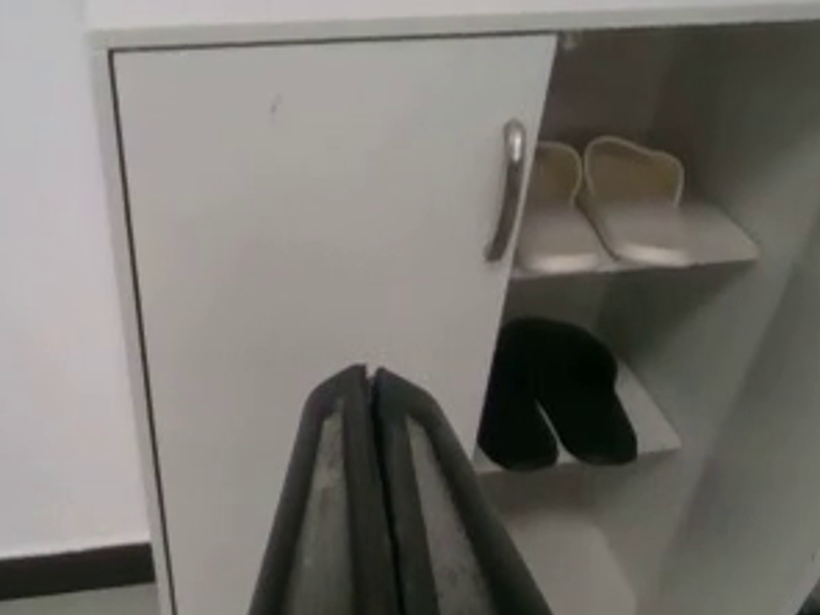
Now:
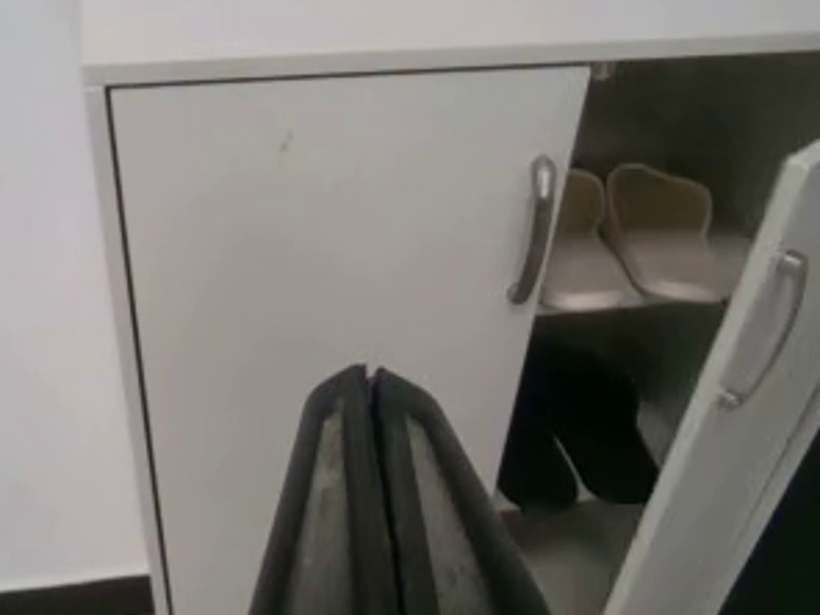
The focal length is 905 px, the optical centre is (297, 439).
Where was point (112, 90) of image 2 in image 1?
[115, 53]
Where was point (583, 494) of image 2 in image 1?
[563, 456]
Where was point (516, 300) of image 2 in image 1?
[491, 258]
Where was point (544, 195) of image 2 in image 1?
[516, 158]
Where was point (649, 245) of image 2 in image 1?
[623, 212]
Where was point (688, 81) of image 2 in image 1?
[664, 62]
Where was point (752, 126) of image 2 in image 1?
[722, 103]
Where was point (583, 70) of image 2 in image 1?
[550, 38]
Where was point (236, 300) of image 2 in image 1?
[230, 254]
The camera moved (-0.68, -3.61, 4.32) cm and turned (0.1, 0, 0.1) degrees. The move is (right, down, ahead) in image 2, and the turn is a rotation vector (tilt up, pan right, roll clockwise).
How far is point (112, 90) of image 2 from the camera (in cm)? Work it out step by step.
Same point in image 1: (115, 53)
Lens distortion: small
Corrected for the turn = (115, 53) rotated by (-0.1, 0, -0.1) degrees = (114, 55)
Parallax in y = 55 − 90 = -35 px
Pixels from centre = 55 − 439 = -384 px
Depth = (focal length × move down − pixels from centre × move ahead) / parallax = (905 × (-3.61) − (-384) × 4.32) / (-35) = (-3267.05 − (-1658.88)) / (-35) = -1608.17 / (-35) = 45.9 cm
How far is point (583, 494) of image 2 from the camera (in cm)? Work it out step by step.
Same point in image 1: (563, 456)
Lens distortion: small
Corrected for the turn = (563, 456) rotated by (-0.1, 0, -0.1) degrees = (563, 457)
Parallax in y = 457 − 494 = -37 px
Pixels from centre = 457 − 439 = 18 px
Depth = (focal length × move down − pixels from centre × move ahead) / parallax = (905 × (-3.61) − 18 × 4.32) / (-37) = (-3267.05 − 77.76) / (-37) = -3344.81 / (-37) = 90.4 cm
